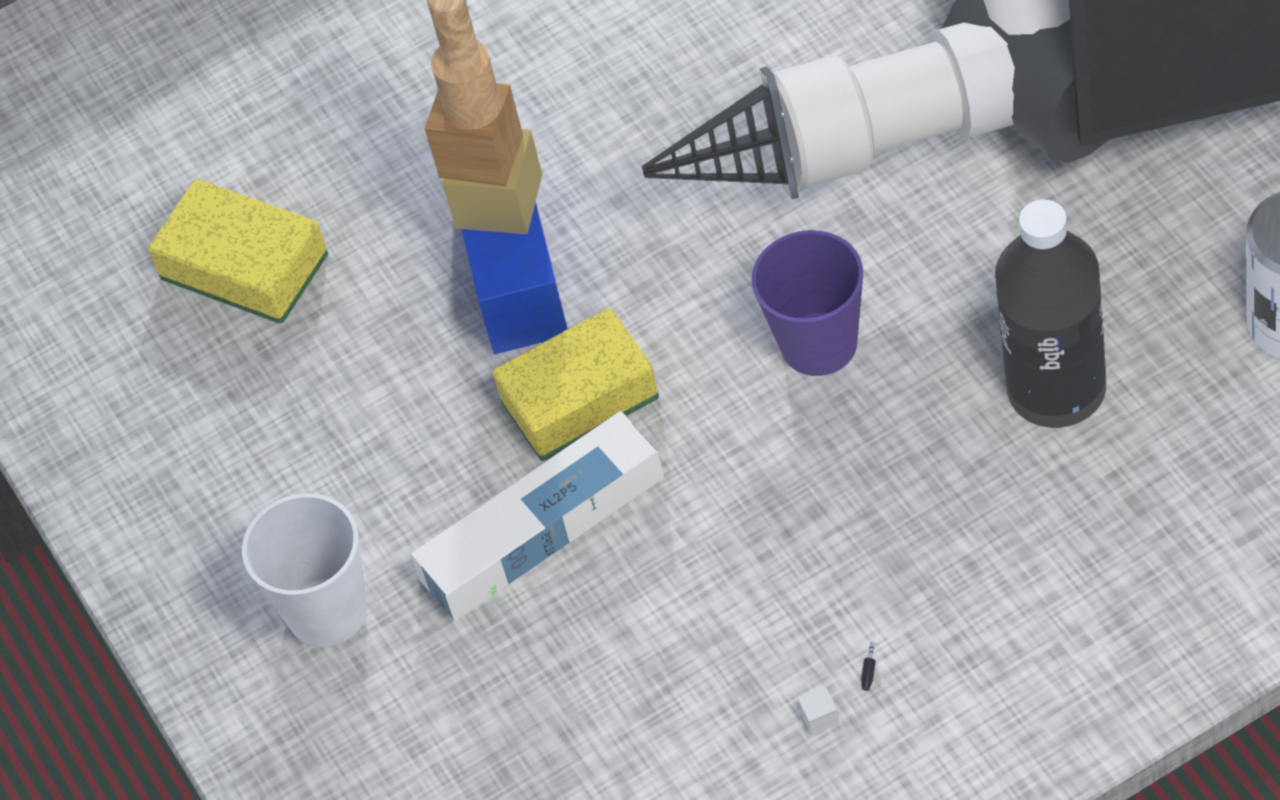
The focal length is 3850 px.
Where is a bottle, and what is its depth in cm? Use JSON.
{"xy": [1051, 320], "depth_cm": 252.6}
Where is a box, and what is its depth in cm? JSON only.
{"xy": [537, 515], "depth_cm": 260.8}
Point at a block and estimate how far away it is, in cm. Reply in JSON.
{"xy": [476, 146], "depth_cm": 262.8}
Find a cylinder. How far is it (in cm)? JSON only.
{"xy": [454, 33], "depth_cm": 255.0}
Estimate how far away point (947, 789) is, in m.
2.491
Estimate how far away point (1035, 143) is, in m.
2.679
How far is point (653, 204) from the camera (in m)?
2.785
